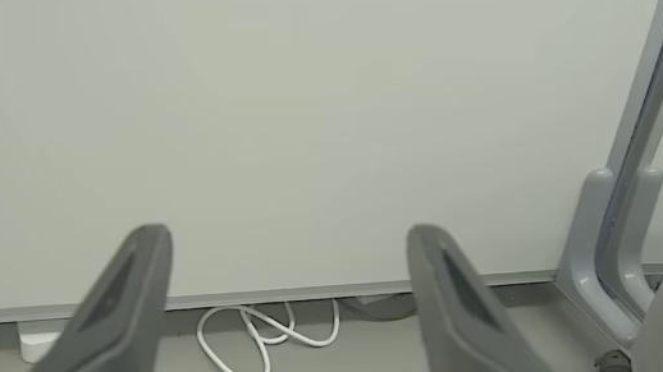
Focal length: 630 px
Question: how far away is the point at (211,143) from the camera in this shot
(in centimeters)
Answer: 70.4

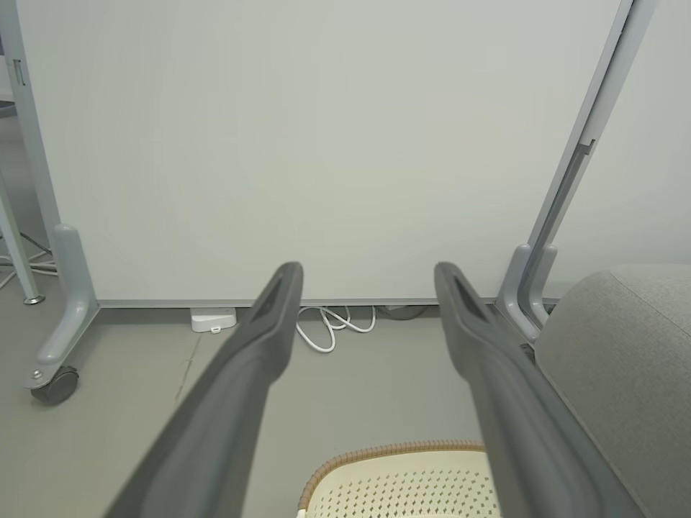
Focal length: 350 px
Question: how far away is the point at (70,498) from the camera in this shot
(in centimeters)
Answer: 50.7

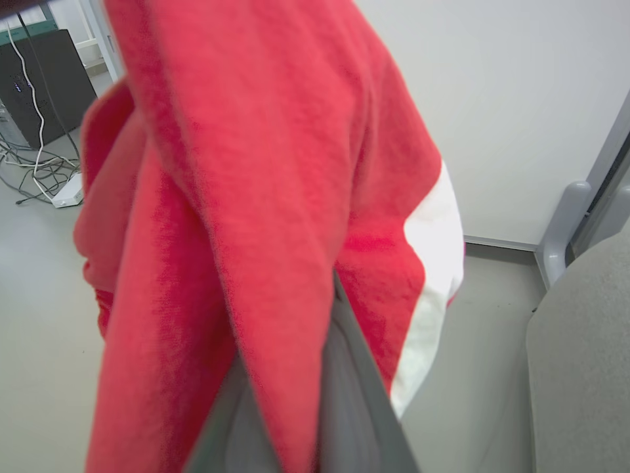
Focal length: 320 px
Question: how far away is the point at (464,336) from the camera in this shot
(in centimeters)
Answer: 63.6

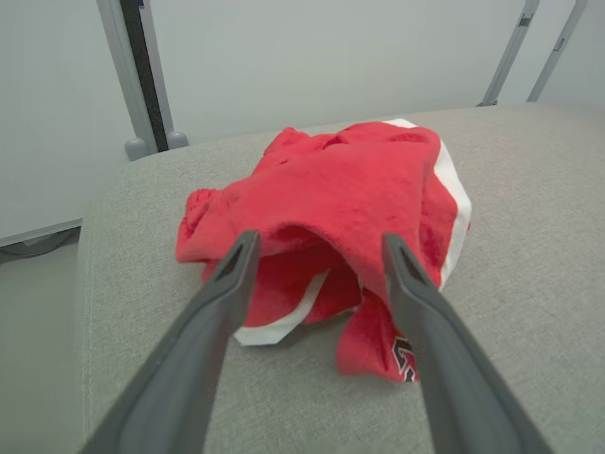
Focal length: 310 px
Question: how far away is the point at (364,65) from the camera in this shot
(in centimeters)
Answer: 75.9

